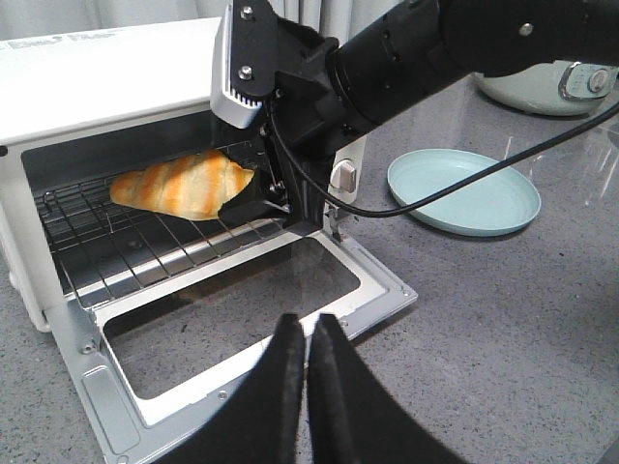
> What depth would a depth sensor at the camera report for the bread? (Unit: cm) Answer in a sentence.
From the lens, the bread is about 42.0 cm away.
> For the next grasp on the bread, shift left or shift right? Answer in a sentence.
The bread is positioned to the gripper's left.
